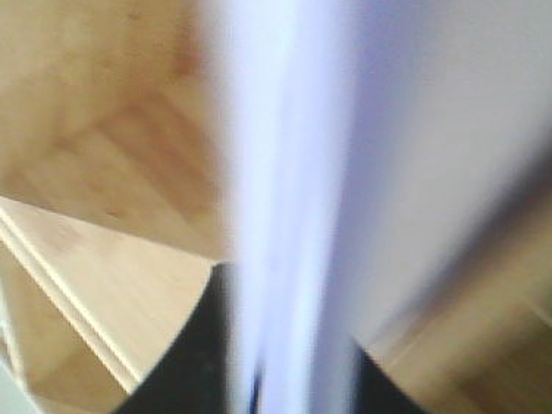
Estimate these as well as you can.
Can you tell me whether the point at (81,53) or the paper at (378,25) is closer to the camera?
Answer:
paper at (378,25)
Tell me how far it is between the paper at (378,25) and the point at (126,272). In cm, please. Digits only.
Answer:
44.3
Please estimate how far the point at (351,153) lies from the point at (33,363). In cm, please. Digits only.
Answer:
90.5
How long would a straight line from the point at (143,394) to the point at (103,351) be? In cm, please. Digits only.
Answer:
50.8
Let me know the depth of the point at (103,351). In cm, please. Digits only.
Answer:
56.6
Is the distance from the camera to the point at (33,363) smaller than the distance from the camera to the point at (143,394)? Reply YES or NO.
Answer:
NO
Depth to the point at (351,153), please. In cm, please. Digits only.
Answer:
16.0
